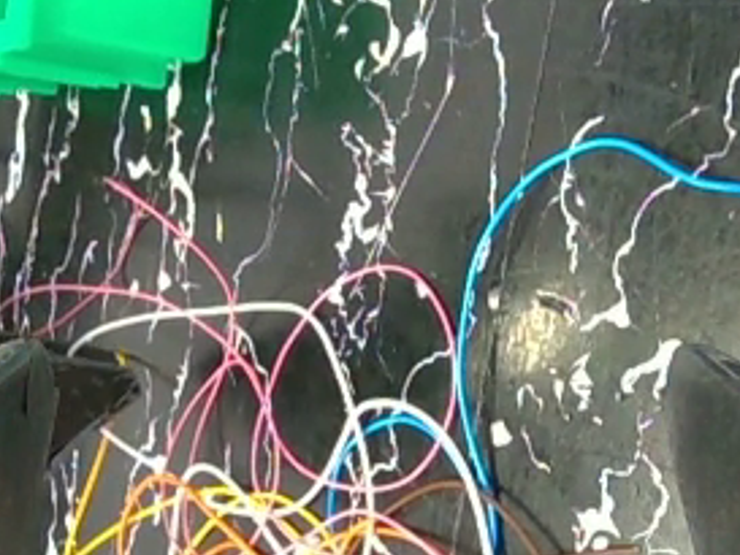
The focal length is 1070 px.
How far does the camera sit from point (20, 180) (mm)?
496 millimetres

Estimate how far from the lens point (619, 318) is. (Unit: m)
0.262 metres

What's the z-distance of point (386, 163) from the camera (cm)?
32.3 centimetres

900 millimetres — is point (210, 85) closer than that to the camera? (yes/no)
yes

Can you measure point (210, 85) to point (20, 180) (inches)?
6.0 inches

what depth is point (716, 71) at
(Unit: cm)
24.5 centimetres

